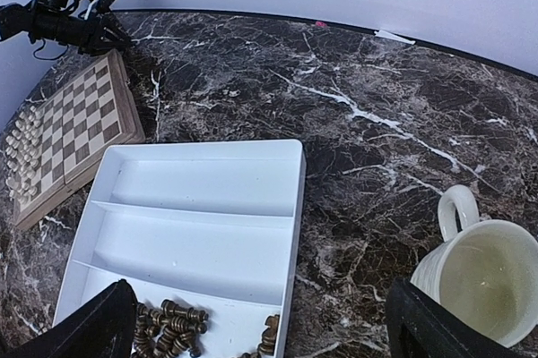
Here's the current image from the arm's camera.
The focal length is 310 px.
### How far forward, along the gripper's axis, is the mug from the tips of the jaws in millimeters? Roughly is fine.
Approx. 77 mm.

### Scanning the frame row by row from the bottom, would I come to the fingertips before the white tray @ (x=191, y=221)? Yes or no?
Yes.

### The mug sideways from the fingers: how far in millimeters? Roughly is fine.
Estimate: 202 mm to the right.

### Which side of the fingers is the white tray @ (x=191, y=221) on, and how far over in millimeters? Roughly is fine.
I'd say 77 mm to the left.

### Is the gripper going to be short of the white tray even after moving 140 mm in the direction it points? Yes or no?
Yes.

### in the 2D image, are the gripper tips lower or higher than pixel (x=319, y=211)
The gripper tips are lower in the 2D image.

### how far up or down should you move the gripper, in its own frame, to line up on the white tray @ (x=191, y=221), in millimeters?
It's 128 mm down in the gripper's frame.

